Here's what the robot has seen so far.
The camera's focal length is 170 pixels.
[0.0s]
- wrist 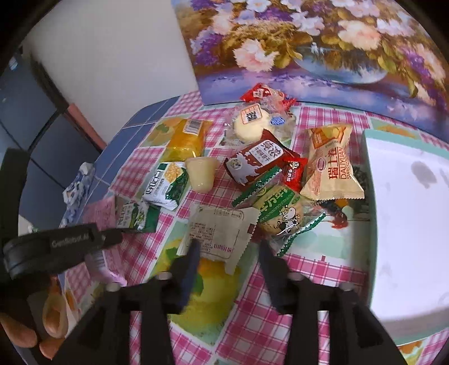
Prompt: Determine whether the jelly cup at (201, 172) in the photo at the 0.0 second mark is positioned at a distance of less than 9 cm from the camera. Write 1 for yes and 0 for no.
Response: 0

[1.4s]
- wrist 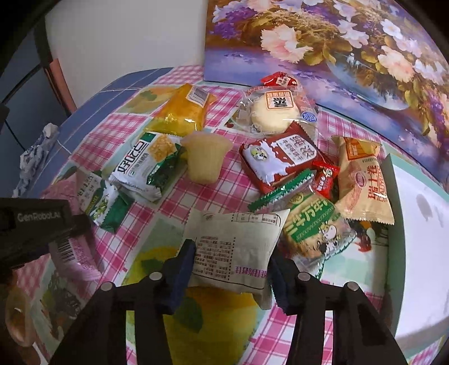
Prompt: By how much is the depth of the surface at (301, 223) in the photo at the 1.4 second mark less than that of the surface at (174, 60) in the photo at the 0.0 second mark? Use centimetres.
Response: 27.7

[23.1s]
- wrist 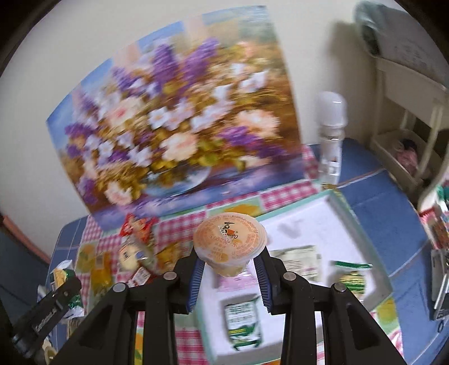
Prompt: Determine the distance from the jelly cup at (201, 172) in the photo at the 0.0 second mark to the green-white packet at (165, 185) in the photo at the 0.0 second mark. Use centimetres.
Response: 5.6

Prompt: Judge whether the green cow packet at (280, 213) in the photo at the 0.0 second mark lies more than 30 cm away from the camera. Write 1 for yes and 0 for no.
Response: 0

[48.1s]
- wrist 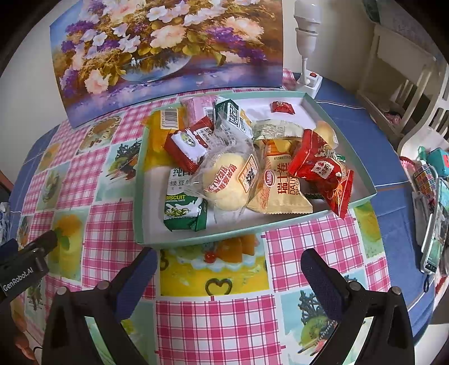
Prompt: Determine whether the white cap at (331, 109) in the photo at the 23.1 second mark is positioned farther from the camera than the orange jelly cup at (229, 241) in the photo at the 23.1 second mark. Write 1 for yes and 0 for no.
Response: 1

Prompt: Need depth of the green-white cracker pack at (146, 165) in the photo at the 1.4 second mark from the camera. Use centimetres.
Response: 14.5

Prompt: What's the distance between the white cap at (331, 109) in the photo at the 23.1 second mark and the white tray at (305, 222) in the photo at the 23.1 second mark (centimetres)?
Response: 20.4

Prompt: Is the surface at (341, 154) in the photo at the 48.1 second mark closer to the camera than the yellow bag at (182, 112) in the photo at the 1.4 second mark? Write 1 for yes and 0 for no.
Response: 0

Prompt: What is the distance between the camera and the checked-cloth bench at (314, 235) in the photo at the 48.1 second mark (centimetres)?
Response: 17.5

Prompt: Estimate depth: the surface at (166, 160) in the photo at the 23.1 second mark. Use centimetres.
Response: 33.1

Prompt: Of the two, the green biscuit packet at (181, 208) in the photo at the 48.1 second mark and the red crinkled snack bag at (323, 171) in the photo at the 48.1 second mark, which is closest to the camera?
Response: red crinkled snack bag

